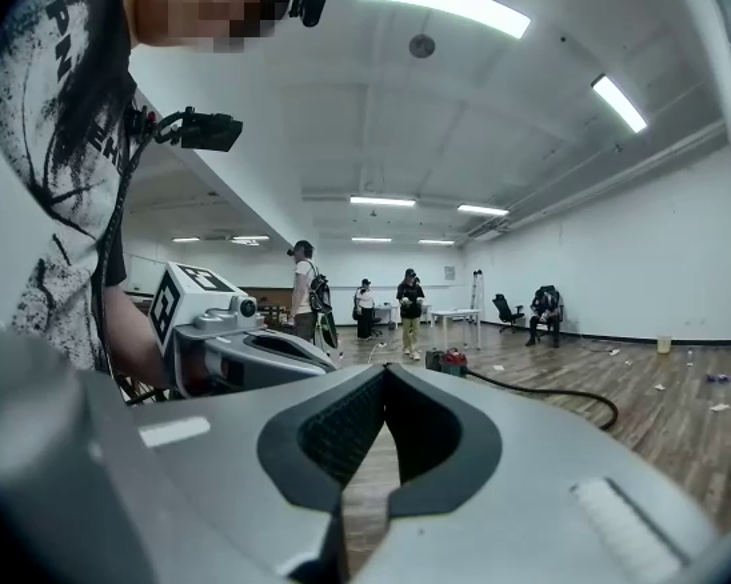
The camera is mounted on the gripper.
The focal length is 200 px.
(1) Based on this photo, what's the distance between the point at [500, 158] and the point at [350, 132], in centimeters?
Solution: It comes to 290.9 cm.
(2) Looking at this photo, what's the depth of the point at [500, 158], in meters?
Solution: Maybe 2.908 m.
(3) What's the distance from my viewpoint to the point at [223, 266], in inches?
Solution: It's 230.5 in away.
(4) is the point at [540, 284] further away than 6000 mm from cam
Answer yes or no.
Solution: No.
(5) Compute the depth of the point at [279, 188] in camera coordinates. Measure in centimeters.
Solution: About 325.1 cm from the camera.
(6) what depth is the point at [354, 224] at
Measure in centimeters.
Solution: The camera is 598.3 cm from the point at [354, 224].
